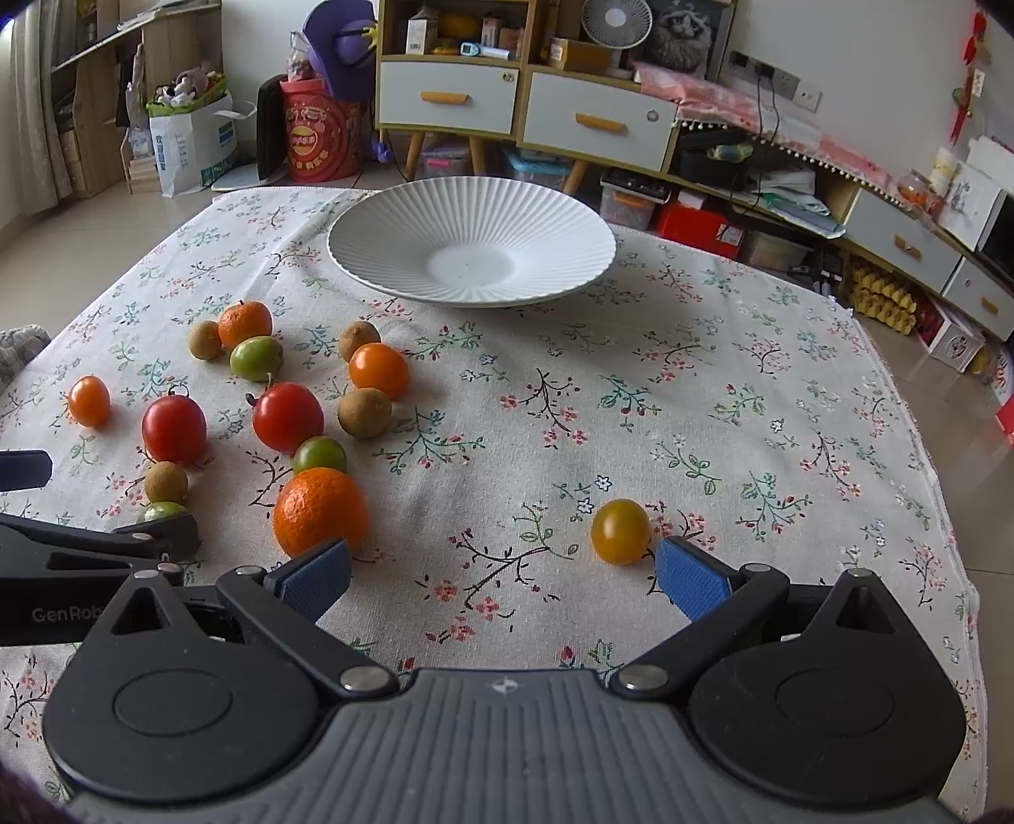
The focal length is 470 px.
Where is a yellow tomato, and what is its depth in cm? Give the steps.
Position in the image: (620, 531)
Endpoints: (621, 499), (621, 566)
Size in pixels = 566 - 499 = 67 px
Actual size ≈ 3.1 cm
Depth = focal length × actual size / size in pixels = 470 × 3.1 / 67 = 21.7 cm
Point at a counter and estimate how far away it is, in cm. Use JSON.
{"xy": [729, 393], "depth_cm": 29.7}
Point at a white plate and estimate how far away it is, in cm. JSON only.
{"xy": [406, 222], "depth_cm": 36.1}
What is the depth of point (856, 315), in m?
1.115
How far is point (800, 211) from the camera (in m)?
0.963
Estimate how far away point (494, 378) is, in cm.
27.9
